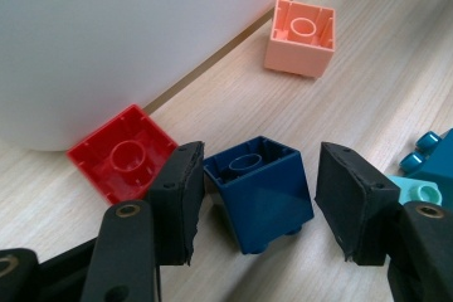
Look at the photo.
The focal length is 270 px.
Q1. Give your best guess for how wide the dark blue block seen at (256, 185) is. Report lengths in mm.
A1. 28

